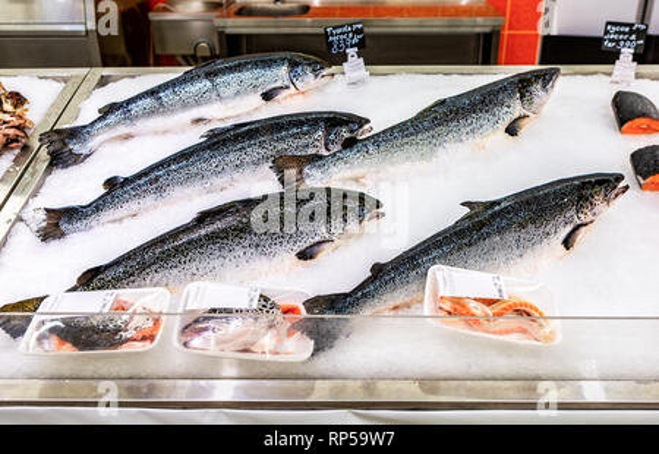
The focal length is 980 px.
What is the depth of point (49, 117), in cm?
205.6
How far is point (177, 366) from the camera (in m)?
1.42
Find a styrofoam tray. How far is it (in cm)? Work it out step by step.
Pixel: (125, 293)
Opposite edges: (19, 346), (169, 302)
Size in the image = √((169 − 19)² + (346 − 302)²) = 156 px
Physical size ≈ 23.9 cm
Depth = focal length × physical size ÷ size in the image = 980 × 23.9 ÷ 156 = 150.1 cm
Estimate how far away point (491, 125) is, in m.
1.85
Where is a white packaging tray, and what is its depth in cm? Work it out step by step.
Pixel: (242, 355)
Opposite edges: (177, 318), (312, 341)
Size in the image = √((312 − 177)² + (341 − 318)²) = 137 px
Physical size ≈ 21.1 cm
Depth = focal length × physical size ÷ size in the image = 980 × 21.1 ÷ 137 = 150.9 cm
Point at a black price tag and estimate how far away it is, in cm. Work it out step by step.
Pixel: (624, 35)
Opposite edges: (602, 37), (646, 34)
Size in the image = √((646 − 602)² + (37 − 34)²) = 44 px
Physical size ≈ 9.6 cm
Depth = focal length × physical size ÷ size in the image = 980 × 9.6 ÷ 44 = 213.8 cm
